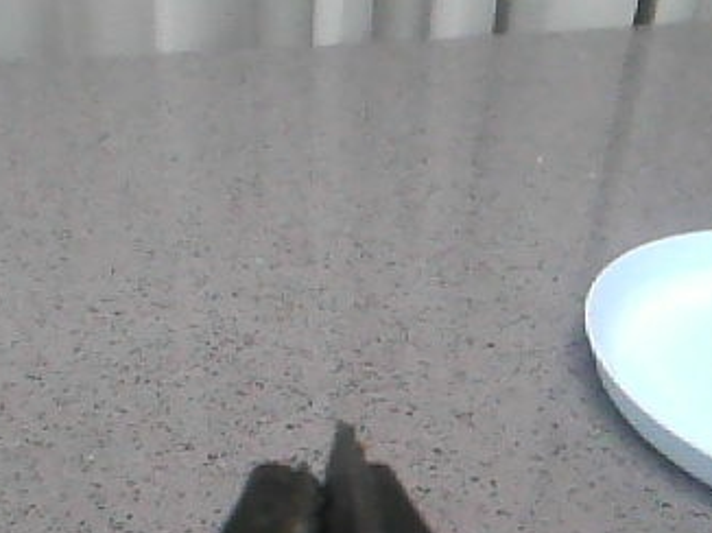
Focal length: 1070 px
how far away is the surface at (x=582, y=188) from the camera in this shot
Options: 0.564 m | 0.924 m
0.564 m
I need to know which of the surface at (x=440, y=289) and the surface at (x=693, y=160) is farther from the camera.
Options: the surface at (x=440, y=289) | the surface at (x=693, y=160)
the surface at (x=693, y=160)
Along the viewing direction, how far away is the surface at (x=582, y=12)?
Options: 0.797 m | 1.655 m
0.797 m
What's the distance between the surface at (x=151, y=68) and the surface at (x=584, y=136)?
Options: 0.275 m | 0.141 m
0.275 m
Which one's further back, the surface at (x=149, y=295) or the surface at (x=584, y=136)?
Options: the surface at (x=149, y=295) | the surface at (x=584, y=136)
the surface at (x=584, y=136)
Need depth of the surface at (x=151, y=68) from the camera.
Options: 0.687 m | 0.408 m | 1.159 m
0.687 m
